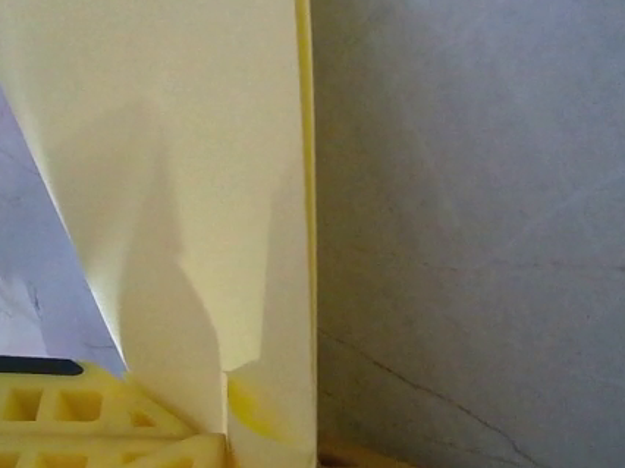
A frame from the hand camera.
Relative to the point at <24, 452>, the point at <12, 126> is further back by 42 mm.
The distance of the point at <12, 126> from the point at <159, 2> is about 87 mm.
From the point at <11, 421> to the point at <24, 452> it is 10 mm.
